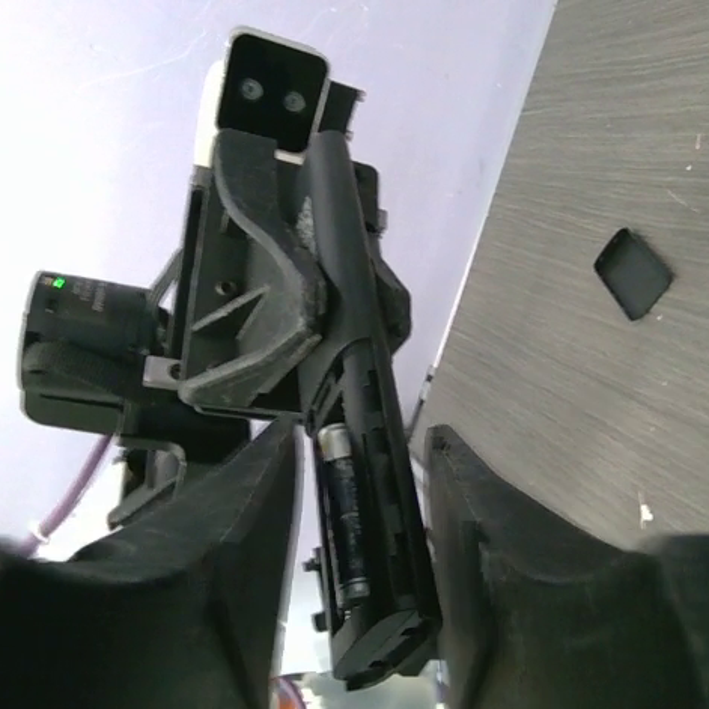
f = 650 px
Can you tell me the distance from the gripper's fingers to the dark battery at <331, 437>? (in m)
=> 0.015 m
